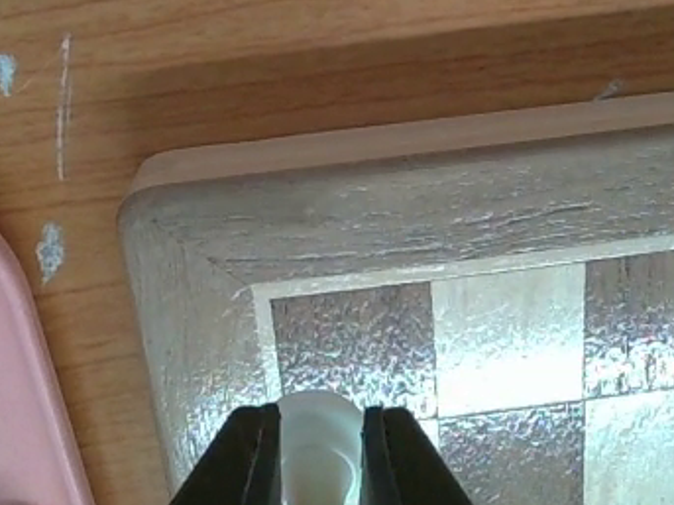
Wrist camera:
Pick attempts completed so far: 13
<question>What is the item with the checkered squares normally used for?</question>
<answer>Playing chess or checkers</answer>
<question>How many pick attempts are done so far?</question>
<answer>13 pick attempts</answer>
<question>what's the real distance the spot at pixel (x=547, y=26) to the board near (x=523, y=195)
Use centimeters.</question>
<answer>3.8 centimeters</answer>
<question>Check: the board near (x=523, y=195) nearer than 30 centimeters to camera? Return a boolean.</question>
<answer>True</answer>
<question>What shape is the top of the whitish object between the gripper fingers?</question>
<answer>Its top is rounded.</answer>
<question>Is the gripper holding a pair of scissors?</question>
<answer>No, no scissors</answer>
